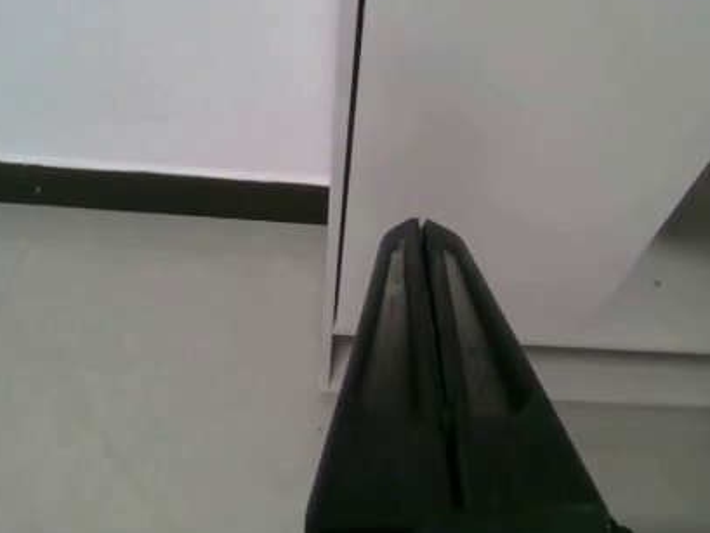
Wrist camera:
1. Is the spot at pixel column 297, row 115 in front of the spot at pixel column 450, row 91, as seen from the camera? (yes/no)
no
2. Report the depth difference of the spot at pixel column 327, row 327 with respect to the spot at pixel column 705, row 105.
about 19.6 cm
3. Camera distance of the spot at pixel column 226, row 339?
about 71.3 cm
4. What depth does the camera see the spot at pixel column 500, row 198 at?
about 42.8 cm
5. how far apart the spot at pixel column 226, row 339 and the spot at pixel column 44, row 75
about 38.2 cm
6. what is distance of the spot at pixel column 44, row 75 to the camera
about 67.0 cm
